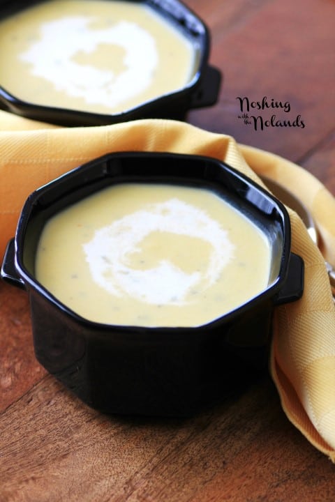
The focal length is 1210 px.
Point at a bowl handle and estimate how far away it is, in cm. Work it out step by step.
Pixel: (292, 281)
Opposite edges: (286, 302), (299, 256)
Size in the image = sqrt((299 - 286)**2 + (302 - 256)**2) = 48 px
Real size ~ 2.0 cm
Depth = focal length * real size / size in the image = 1210 * 2.0 / 48 = 50.4 cm
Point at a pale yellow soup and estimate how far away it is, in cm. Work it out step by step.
Pixel: (152, 256)
Opposite edges: (37, 254), (269, 259)
Size in the image = sqrt((269 - 37)**2 + (259 - 254)**2) = 232 px
Real size ~ 10.0 cm
Depth = focal length * real size / size in the image = 1210 * 10.0 / 232 = 52.2 cm
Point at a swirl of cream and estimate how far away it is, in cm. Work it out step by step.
Pixel: (165, 271)
Opposite edges: (88, 265), (228, 238)
Size in the image = sqrt((228 - 88)**2 + (265 - 238)**2) = 143 px
Real size ~ 6.1 cm
Depth = focal length * real size / size in the image = 1210 * 6.1 / 143 = 51.6 cm
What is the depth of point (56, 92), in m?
0.62
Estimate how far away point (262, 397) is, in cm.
51.7
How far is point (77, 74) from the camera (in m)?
0.63
